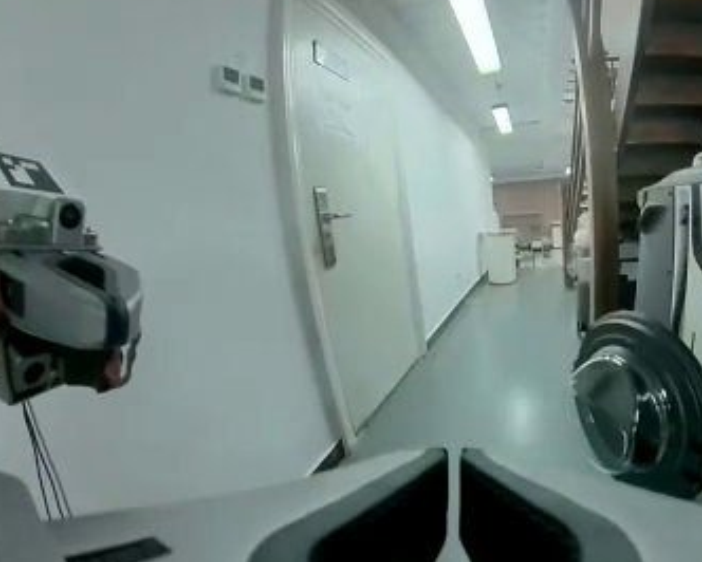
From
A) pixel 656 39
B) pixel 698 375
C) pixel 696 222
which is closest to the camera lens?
pixel 698 375

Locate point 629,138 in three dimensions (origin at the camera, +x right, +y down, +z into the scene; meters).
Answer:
(1.393, -0.809, 1.180)

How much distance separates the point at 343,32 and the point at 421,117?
1177mm

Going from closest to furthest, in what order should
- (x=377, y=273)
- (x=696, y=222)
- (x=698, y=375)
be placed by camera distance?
(x=698, y=375), (x=696, y=222), (x=377, y=273)

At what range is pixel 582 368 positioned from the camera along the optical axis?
632 millimetres

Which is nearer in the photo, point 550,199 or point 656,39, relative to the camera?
point 656,39

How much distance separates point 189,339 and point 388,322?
1.171 m

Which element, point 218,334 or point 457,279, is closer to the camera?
point 218,334

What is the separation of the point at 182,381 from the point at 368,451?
0.894m

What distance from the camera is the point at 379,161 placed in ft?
6.081

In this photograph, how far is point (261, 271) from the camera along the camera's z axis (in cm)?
111.2

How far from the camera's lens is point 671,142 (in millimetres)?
1055

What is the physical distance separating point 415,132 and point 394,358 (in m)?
1.719

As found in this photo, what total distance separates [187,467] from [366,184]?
4.817 ft

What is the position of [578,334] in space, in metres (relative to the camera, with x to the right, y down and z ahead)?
(1.670, 0.407, 1.947)

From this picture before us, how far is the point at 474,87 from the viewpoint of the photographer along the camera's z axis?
131.95 inches

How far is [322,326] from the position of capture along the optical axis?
4.402 feet

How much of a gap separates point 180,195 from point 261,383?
0.611 m

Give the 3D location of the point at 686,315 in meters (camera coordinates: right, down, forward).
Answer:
(0.929, 0.093, 0.571)

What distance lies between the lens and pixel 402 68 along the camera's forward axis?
2.198 m

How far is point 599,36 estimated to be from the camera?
111.2 cm

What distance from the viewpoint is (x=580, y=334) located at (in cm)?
192.0

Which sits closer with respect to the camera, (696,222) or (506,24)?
(696,222)
